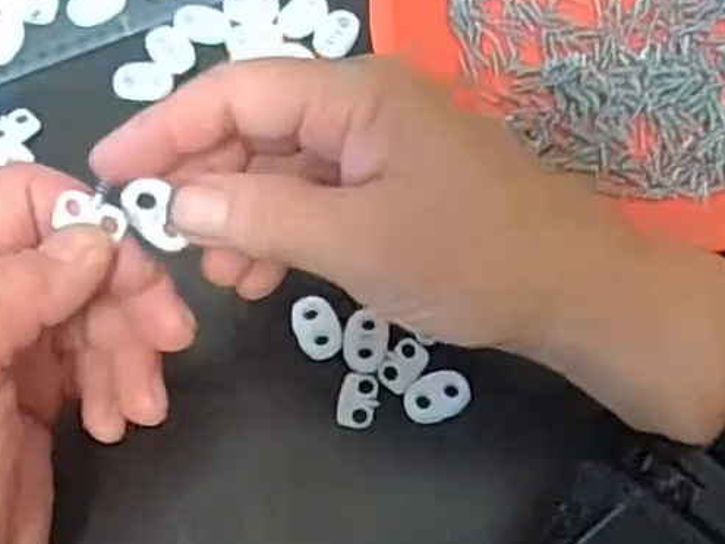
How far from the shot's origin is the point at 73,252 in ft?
0.724

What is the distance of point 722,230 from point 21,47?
10.66 inches

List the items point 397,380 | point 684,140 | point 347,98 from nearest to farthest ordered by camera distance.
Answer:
point 347,98
point 397,380
point 684,140

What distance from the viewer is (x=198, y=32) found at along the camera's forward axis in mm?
359

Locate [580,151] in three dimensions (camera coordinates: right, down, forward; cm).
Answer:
(8.2, -4.5, 33.5)

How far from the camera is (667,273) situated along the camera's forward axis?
9.16 inches

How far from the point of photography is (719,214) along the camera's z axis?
0.316 m

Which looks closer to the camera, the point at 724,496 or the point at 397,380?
the point at 724,496

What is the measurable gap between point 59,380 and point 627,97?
229 millimetres

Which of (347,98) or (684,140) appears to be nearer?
(347,98)

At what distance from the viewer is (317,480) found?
13.70 inches

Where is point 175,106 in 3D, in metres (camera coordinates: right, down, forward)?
(-0.049, -0.043, 0.233)

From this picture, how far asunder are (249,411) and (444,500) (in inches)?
3.27

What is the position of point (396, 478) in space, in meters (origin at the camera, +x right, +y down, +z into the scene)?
(0.013, 0.081, 0.352)

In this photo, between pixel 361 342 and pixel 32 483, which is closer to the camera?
pixel 32 483

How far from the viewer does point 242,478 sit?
341 millimetres

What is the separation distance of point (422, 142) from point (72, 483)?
17.9 centimetres

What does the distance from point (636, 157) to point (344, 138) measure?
15.1 cm

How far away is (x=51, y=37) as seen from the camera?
352 mm

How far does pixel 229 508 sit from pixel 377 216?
0.162m

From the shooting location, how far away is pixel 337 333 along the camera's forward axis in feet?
1.015

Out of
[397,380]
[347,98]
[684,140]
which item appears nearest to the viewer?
[347,98]

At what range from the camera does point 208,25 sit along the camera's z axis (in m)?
0.360
